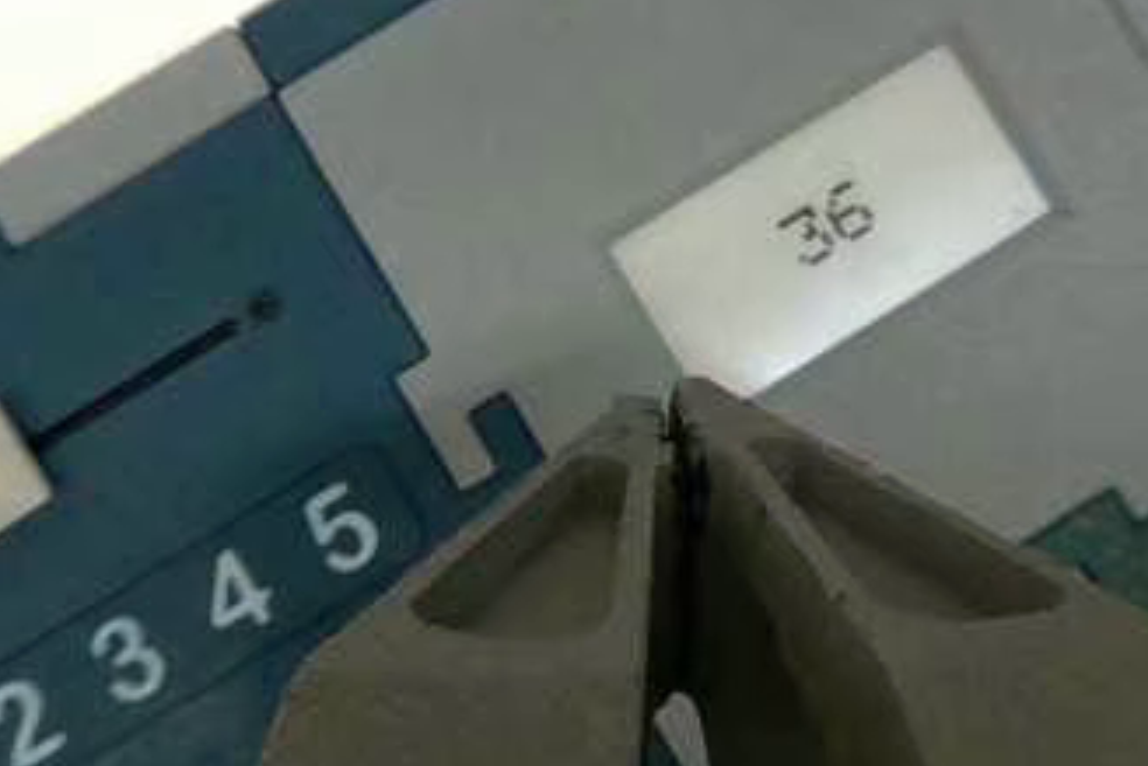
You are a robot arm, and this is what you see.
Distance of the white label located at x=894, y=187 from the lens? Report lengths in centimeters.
18.6 centimeters
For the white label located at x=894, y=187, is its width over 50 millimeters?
no
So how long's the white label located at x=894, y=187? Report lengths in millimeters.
48 millimeters
